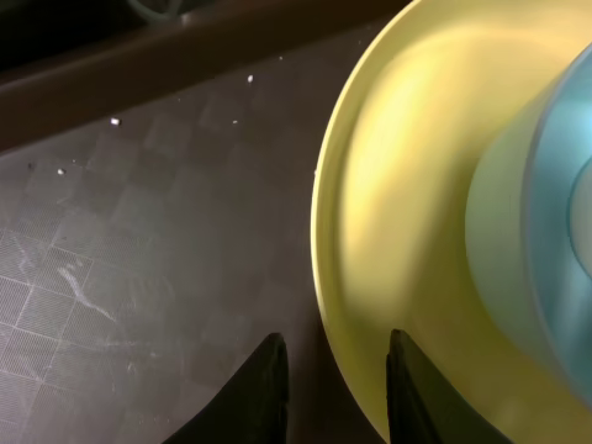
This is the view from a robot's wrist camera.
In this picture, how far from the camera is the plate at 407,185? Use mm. approximately 131 mm
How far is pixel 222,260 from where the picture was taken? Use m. approximately 0.130 m
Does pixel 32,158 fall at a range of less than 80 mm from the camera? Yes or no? no
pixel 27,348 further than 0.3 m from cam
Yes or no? no
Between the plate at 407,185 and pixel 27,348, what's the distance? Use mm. approximately 125 mm
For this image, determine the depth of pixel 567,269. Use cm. approximately 13.5 cm
